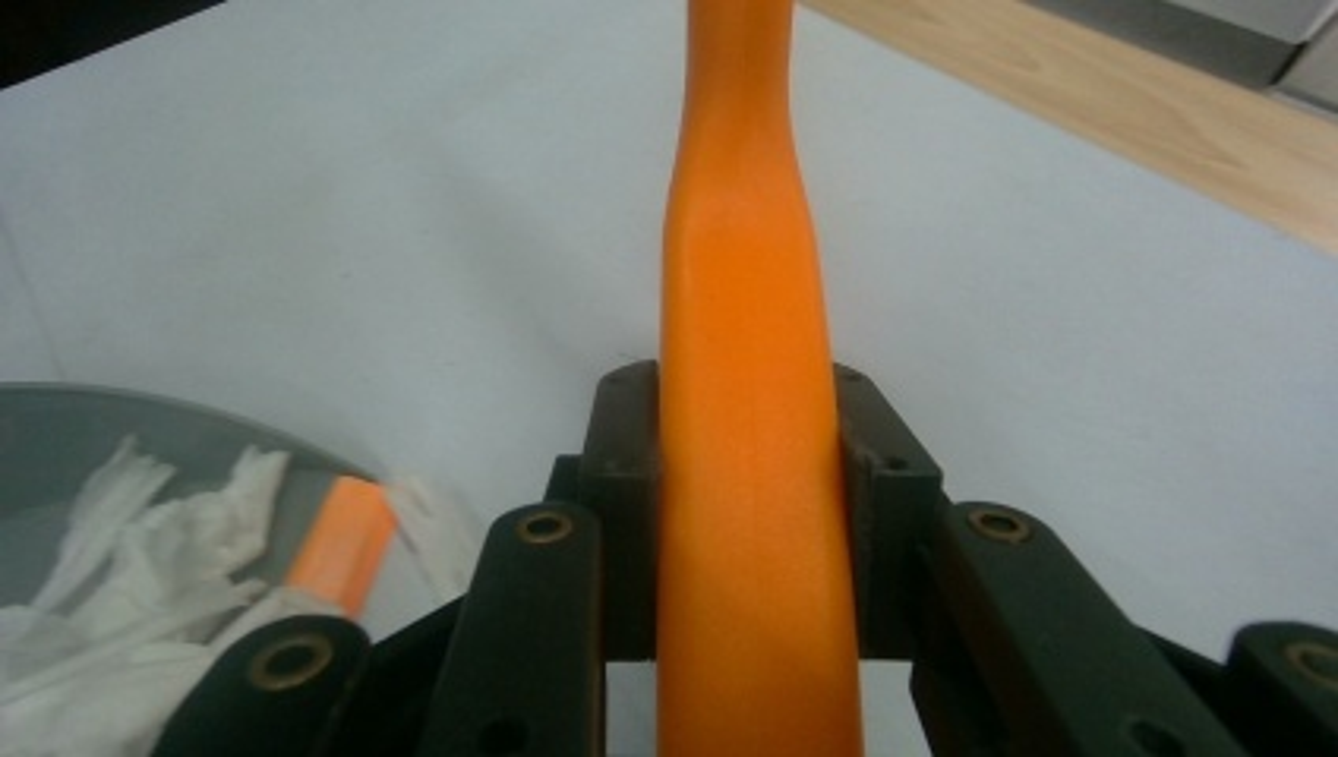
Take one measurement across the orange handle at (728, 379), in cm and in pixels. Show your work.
True span ≈ 2.2 cm
Endpoints: (664, 382), (831, 375)
Span in pixels = √((831 - 664)² + (382 - 375)²) = 167 px
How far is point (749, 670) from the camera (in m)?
0.07
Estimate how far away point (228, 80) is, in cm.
27.9
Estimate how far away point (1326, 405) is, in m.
0.17
